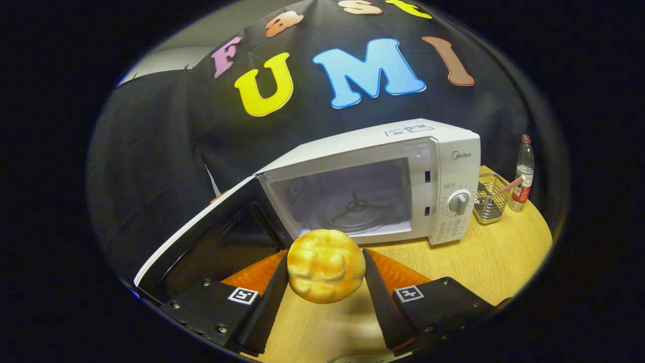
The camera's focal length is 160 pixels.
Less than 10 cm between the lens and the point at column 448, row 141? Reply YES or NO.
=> NO
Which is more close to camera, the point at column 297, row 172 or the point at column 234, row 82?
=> point at column 297, row 172
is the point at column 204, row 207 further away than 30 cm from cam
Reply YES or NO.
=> YES
